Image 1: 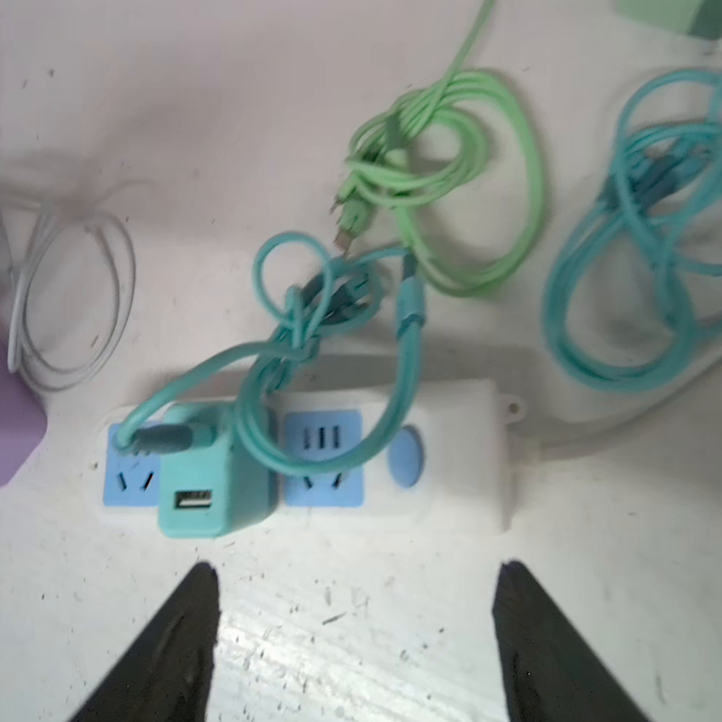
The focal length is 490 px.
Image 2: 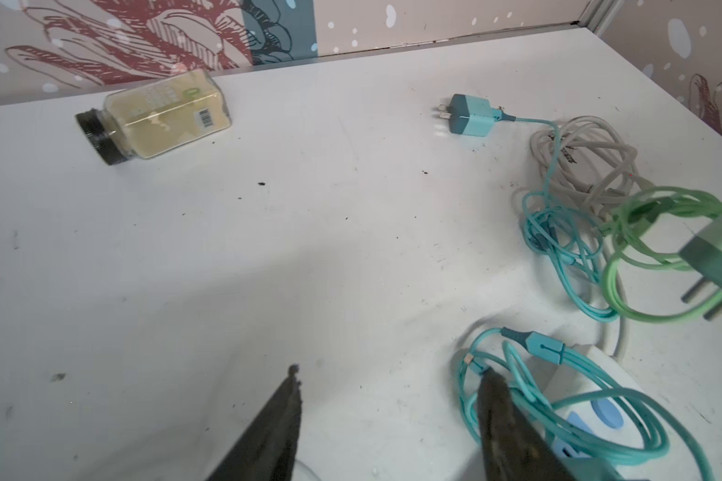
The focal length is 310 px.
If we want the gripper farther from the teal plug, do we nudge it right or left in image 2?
Left.
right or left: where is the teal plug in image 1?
Left.
